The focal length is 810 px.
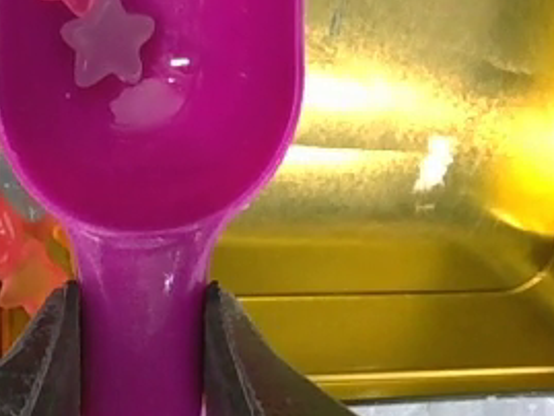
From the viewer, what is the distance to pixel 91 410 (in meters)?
0.132

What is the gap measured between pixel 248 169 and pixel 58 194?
3.0 centimetres

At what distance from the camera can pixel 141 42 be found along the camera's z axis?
13.0 centimetres

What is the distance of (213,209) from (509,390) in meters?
0.132

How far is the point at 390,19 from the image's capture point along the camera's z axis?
0.739 feet

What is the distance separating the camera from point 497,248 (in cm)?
26.6

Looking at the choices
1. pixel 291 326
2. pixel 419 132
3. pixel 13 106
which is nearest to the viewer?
pixel 13 106

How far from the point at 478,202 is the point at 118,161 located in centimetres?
16.1

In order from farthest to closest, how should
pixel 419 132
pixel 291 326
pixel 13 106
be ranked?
1. pixel 419 132
2. pixel 291 326
3. pixel 13 106

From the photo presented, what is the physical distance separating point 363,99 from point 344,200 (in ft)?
0.105

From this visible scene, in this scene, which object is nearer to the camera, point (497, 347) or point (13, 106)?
point (13, 106)

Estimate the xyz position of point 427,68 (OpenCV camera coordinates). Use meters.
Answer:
(0.042, -0.040, 0.237)

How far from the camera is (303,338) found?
223 mm

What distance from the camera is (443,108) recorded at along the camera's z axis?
0.245 m

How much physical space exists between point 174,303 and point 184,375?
0.042 feet

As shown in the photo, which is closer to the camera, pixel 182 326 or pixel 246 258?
pixel 182 326

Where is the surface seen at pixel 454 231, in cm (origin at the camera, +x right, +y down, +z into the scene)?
(5.5, 0.7, 26.5)

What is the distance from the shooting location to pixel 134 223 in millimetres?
123

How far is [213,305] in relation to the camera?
133 millimetres

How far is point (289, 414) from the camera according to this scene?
0.296ft

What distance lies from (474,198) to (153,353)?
15.8 cm

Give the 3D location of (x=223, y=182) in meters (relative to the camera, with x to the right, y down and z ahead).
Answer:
(-0.009, -0.004, 0.129)
